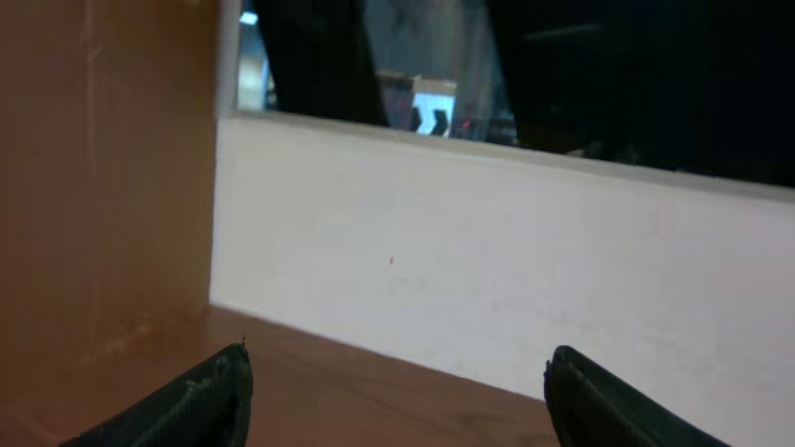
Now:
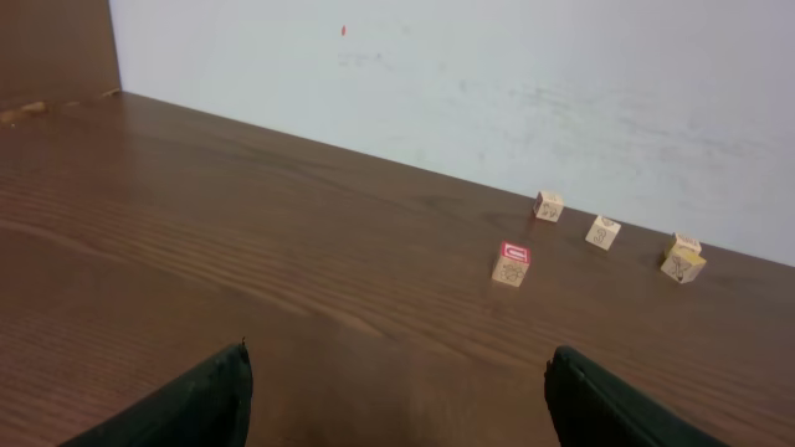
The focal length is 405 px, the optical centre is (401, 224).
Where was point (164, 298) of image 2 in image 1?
out of view
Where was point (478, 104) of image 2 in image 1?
[509, 322]
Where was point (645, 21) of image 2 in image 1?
[648, 258]
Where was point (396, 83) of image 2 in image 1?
[435, 304]
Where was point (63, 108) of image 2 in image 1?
[164, 326]
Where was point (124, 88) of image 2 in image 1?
[211, 301]
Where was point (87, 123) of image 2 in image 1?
[180, 342]
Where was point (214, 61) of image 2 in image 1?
[284, 282]
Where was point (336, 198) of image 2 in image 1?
[381, 419]
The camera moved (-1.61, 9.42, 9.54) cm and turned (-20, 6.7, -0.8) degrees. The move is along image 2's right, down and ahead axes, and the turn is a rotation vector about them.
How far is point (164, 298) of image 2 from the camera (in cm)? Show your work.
Same point in image 1: out of view, so can't triangulate
Estimated depth ≈ 31.2 cm
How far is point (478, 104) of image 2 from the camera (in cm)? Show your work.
Same point in image 1: (509, 322)
Lens distortion: small
Corrected for the turn = (509, 322) rotated by (20, -6.7, 0.8) degrees = (457, 179)
Shift in y = 179 - 104 = 75 px
Pixels from centre = 179 - 224 = -45 px
Depth = (focal length × move down - pixels from centre × move ahead) / shift = (405 × 9.42 - (-45) × 9.54) / 75 = (3815.1 - (-429.3)) / 75 = 4244.4 / 75 = 56.6 cm
